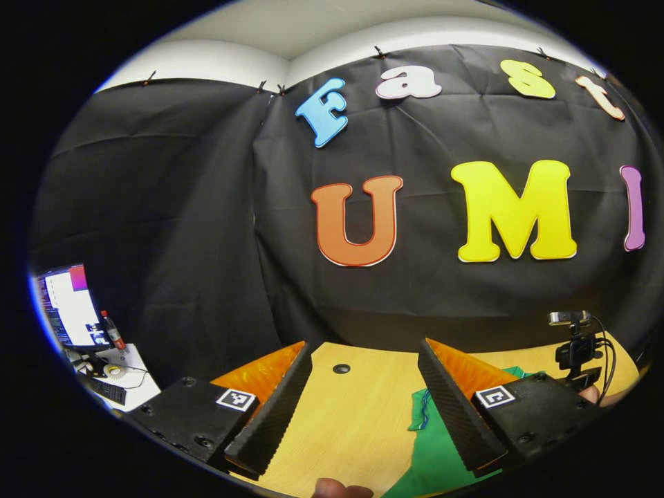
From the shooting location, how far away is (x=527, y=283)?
0.394 m

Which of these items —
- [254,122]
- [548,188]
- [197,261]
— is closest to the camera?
[548,188]

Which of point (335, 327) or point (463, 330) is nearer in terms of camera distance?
point (463, 330)

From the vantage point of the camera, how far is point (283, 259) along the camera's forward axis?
2.397ft

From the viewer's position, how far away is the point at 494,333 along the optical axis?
448 mm

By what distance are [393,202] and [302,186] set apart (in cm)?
33.9

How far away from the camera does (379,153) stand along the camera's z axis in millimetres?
604

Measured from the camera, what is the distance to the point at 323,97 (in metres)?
0.742

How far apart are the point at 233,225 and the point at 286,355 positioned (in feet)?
2.235

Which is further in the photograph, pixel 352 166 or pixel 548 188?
pixel 352 166

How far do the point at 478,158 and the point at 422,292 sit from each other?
0.442 meters

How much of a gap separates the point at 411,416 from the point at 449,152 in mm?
747

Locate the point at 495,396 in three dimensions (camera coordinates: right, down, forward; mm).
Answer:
(61, 68, 50)

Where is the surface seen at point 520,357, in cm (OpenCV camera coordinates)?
(51.9, 36.1, 38.3)

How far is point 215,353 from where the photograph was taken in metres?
0.581

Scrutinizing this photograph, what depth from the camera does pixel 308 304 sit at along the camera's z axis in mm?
729

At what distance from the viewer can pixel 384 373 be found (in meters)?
0.502
